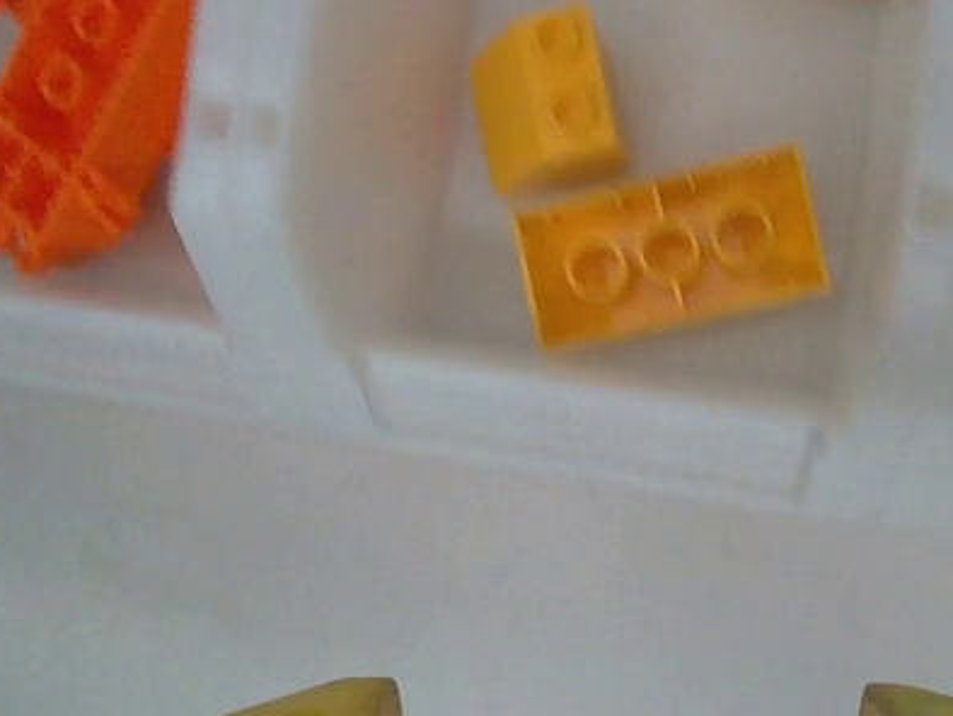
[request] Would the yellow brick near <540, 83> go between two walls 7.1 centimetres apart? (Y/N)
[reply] Y
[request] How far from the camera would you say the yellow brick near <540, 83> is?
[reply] 19.9 centimetres
